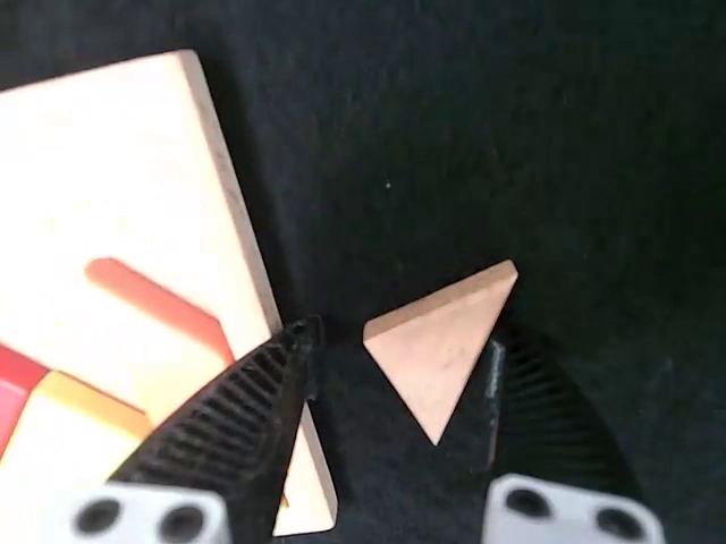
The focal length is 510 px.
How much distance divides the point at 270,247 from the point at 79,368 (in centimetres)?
6.0

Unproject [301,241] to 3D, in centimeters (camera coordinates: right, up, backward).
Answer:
(-1.2, 0.4, -11.1)

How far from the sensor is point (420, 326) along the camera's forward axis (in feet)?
0.374

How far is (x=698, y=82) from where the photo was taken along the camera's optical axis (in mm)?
93

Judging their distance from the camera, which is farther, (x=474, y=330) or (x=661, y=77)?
(x=474, y=330)

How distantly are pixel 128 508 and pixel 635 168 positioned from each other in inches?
4.17

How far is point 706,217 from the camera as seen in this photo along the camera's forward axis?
0.105 meters

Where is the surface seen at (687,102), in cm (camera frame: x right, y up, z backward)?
(6.1, 2.9, -9.5)

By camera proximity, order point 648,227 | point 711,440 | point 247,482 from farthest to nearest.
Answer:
point 711,440, point 648,227, point 247,482

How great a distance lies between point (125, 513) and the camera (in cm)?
7.5

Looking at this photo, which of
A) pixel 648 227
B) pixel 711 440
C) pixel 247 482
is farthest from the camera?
pixel 711 440

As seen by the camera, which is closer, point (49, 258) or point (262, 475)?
point (262, 475)

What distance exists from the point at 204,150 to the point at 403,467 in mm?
96

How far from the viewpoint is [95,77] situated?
9.3 cm

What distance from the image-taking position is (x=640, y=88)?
3.71 inches

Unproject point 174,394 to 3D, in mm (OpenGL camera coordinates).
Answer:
(-44, -32, -126)

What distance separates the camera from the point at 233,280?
10.9 cm

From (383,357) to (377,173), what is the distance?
0.042 metres

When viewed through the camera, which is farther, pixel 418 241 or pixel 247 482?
pixel 418 241

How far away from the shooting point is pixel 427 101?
97 mm

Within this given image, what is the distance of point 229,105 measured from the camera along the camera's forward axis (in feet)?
0.325
